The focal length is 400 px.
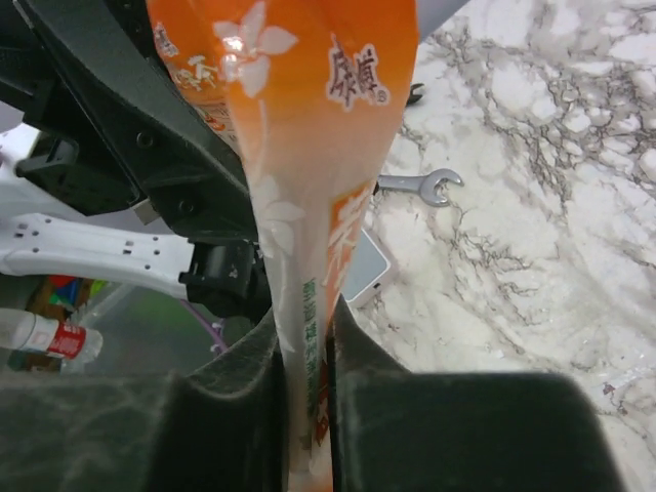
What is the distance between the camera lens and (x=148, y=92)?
123 mm

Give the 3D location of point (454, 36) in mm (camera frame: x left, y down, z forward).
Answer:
(-179, -308, 577)

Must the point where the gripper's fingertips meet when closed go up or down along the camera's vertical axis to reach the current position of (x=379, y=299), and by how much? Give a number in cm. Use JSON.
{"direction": "down", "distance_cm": 3.9}

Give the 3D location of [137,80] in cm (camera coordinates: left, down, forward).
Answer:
(6.0, -5.2, 12.3)

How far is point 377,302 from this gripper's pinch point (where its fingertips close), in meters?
0.33

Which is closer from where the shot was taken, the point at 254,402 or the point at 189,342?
the point at 254,402

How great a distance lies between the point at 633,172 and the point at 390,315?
10.66 inches

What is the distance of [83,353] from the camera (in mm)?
753

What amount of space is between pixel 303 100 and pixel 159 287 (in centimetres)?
42.1

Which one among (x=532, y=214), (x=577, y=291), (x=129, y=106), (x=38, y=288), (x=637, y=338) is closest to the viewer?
(x=129, y=106)

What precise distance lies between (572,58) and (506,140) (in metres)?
0.12

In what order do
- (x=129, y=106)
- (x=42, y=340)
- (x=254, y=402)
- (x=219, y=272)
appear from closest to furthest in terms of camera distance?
(x=254, y=402) → (x=129, y=106) → (x=219, y=272) → (x=42, y=340)

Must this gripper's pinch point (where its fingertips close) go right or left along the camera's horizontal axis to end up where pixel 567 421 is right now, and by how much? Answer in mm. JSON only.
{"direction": "right", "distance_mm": 24}

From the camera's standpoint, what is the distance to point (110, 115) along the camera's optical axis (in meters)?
0.14

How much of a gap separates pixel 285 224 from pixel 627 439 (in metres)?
0.35

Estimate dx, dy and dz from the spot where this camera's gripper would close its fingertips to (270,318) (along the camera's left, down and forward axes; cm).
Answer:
(1.2, 0.1, -3.3)

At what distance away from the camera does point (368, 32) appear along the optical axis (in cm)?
7.4

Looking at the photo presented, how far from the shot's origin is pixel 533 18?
0.51 metres

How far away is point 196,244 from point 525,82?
0.43 m

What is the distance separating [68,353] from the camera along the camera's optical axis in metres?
0.72

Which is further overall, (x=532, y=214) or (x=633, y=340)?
(x=532, y=214)

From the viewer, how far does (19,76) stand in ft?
0.50

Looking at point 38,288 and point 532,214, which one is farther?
point 38,288

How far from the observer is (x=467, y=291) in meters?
0.41

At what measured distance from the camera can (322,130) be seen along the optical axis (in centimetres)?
7.4

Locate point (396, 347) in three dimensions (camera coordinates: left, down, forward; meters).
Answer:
(-0.069, 0.106, 0.429)

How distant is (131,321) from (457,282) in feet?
2.00
